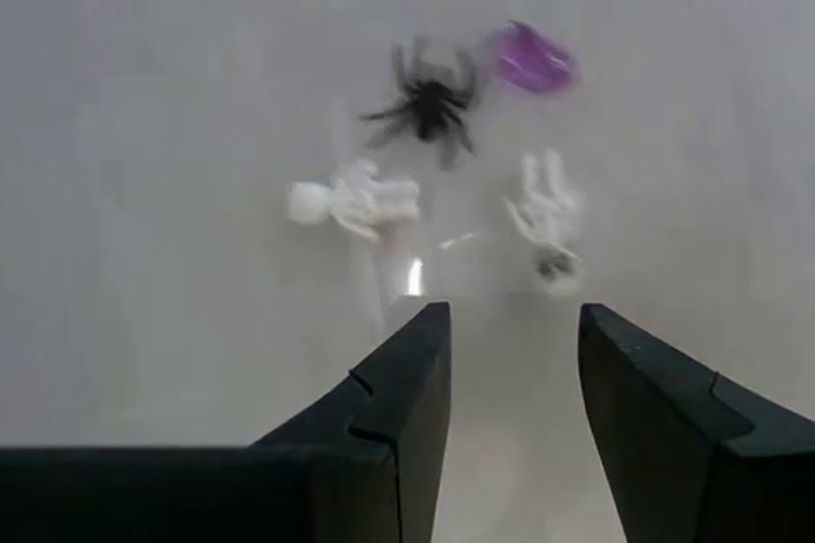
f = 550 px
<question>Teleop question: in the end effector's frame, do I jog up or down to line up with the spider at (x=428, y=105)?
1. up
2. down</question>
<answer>1</answer>
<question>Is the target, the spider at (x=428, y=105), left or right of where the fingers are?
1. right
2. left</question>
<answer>2</answer>
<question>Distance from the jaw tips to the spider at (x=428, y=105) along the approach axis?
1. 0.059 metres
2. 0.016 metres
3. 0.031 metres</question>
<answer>1</answer>
